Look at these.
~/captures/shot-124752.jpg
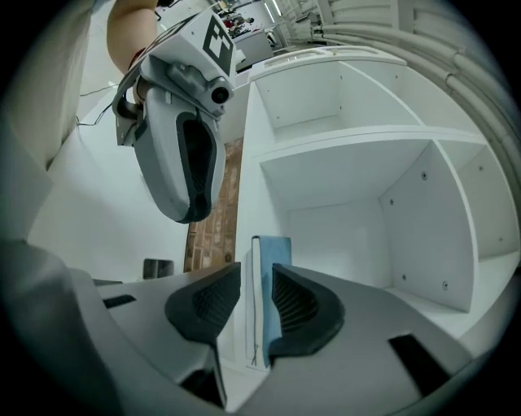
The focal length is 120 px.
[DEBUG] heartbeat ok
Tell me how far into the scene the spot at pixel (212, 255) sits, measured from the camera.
Depth: 50.2 centimeters.

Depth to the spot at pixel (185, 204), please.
About 7.1 centimeters.

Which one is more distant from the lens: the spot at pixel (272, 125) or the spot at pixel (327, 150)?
The spot at pixel (272, 125) is further.

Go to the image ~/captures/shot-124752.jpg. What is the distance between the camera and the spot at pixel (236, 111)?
The spot at pixel (236, 111) sits about 44.7 centimeters away.

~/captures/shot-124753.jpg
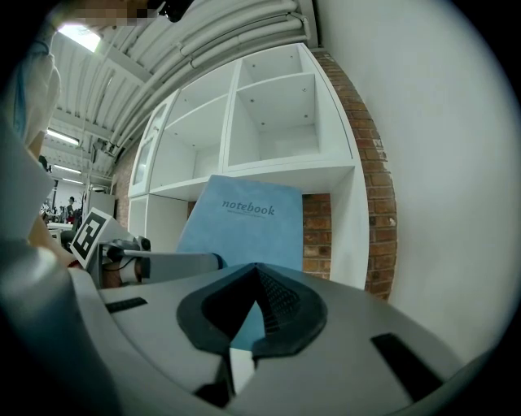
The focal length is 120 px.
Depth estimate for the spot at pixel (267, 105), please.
It's 37.8 centimeters away.

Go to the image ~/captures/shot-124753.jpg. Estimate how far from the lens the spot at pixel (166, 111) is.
The depth is 45.7 centimeters.

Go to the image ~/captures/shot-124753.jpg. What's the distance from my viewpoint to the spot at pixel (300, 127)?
It's 47.5 centimeters away.

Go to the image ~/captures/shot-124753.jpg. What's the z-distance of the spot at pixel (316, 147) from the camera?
Approximately 44.8 centimeters.

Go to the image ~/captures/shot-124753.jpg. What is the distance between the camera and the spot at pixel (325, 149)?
34.8 centimeters from the camera.

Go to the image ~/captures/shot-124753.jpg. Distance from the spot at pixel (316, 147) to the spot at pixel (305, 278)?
approx 51.3 centimeters

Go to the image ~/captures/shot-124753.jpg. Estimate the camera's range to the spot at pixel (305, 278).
Looks like 7.7 centimeters.

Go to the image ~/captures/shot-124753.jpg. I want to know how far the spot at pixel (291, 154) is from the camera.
That's 48.1 centimeters.

